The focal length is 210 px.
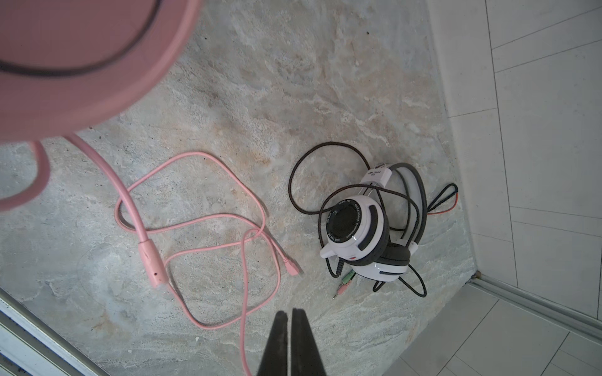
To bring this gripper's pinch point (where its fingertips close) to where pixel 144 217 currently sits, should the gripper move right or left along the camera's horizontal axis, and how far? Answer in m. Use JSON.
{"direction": "left", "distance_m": 0.183}

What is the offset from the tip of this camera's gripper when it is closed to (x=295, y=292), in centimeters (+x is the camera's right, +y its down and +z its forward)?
(1.1, 9.8, 27.7)

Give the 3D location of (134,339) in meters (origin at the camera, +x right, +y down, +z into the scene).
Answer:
(-0.209, 0.171, 0.283)

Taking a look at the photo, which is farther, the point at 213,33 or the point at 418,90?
the point at 418,90

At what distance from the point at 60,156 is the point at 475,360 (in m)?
0.840

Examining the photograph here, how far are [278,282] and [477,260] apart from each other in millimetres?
613

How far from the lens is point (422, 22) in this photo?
0.388 metres

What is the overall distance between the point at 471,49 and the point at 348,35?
9.69 inches

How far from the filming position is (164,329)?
29.6 cm

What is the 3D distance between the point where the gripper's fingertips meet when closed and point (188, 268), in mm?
249

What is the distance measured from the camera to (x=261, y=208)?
0.322 metres

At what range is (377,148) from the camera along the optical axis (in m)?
0.392

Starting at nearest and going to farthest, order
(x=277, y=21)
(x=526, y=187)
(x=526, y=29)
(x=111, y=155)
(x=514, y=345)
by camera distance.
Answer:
(x=111, y=155), (x=277, y=21), (x=526, y=29), (x=526, y=187), (x=514, y=345)

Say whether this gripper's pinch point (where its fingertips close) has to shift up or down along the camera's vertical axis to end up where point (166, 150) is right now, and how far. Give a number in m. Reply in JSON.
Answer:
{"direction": "up", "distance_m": 0.111}

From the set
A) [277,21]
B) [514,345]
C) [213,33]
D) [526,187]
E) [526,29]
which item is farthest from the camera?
[514,345]

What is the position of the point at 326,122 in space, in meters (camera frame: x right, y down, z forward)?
(0.060, -0.122, 0.343)

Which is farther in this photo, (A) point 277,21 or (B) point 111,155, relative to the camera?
(A) point 277,21

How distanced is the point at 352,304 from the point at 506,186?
1.347 feet

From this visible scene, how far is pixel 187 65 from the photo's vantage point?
0.259 metres

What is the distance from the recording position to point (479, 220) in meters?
0.543

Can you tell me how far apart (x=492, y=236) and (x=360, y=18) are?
0.572 meters

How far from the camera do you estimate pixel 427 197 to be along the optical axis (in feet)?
1.537

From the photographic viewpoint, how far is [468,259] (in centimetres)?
56.9

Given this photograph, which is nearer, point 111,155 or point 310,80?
point 111,155

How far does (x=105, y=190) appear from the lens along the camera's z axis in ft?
0.811

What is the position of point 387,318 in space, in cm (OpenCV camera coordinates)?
(22.0, 24.6, 47.7)

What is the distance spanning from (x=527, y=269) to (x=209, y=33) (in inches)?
31.12
